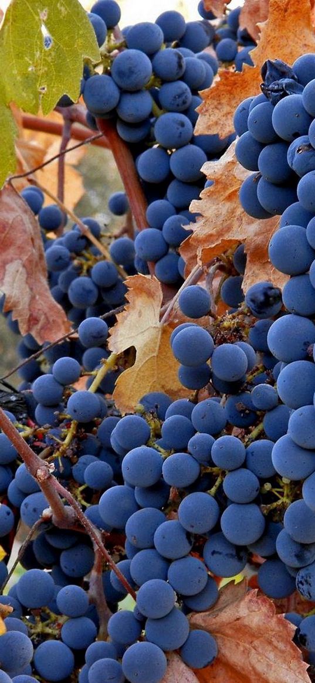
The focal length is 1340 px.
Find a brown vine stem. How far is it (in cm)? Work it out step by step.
Position in the image: (125, 170)
Opposite edges: (107, 119), (146, 227)
Size in the image = √((146 - 107)² + (227 - 119)²) = 115 px
True size ≈ 4.7 cm
Depth = focal length × true size / size in the image = 1340 × 4.7 / 115 = 54.8 cm
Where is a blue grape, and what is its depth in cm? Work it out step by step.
Position in the image: (168, 630)
Opposite edges: (146, 637), (189, 624)
Size in the image = √((189 - 146)² + (637 - 624)²) = 45 px
True size ≈ 1.4 cm
Depth = focal length × true size / size in the image = 1340 × 1.4 / 45 = 41.7 cm
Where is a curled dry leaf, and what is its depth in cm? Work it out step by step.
Position in the image: (229, 224)
Opposite edges: (209, 161), (251, 284)
Size in the image = √((251 - 209)² + (284 - 161)²) = 130 px
True size ≈ 4.4 cm
Depth = focal length × true size / size in the image = 1340 × 4.4 / 130 = 45.4 cm
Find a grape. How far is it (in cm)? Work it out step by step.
Position in the image: (290, 118)
Opposite edges: (290, 141), (291, 95)
Size in the image = √((291 - 290)² + (141 - 95)²) = 46 px
True size ≈ 1.3 cm
Depth = focal length × true size / size in the image = 1340 × 1.3 / 46 = 37.9 cm
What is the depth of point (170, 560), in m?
0.420
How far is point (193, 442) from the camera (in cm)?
41.6
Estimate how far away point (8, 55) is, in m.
0.456
